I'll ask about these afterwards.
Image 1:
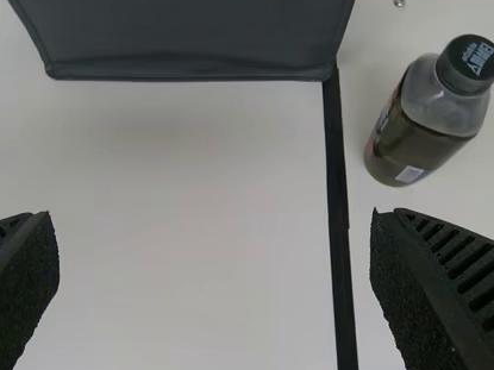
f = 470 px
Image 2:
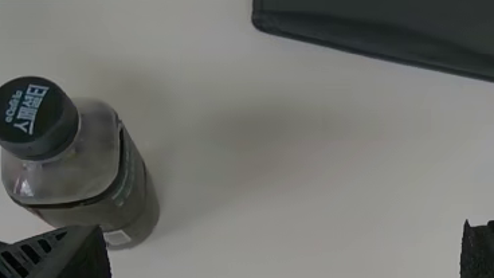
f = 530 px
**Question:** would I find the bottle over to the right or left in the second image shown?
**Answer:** Left.

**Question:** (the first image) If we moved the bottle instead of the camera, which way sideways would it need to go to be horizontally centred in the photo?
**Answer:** Left.

